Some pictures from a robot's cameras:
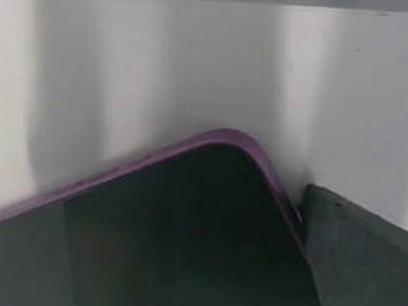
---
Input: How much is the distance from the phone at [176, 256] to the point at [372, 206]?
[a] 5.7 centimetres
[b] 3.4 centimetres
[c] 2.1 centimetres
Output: a
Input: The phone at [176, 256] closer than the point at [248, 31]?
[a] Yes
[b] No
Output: b
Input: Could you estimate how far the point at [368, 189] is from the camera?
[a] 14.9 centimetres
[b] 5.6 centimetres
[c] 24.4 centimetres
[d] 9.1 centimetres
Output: a
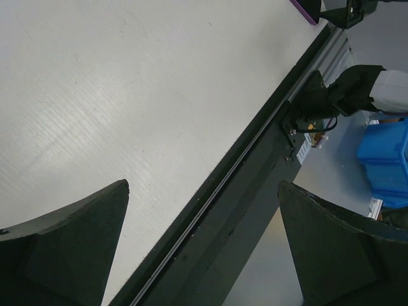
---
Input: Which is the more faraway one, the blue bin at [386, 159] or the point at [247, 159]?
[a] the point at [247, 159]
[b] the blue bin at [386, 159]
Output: b
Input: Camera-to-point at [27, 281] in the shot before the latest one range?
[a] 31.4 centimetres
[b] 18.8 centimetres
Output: b
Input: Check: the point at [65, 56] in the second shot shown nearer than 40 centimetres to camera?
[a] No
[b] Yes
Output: b
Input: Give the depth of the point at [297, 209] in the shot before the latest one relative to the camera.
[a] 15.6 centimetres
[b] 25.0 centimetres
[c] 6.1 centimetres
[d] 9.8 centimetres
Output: a
